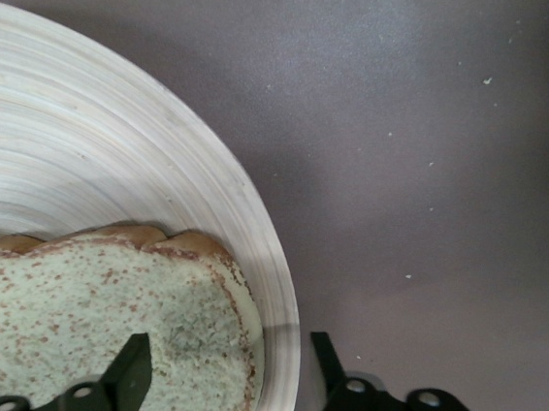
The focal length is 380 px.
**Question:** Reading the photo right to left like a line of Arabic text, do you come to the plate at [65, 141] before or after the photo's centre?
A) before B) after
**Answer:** B)

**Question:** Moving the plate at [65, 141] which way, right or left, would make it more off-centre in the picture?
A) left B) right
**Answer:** A)

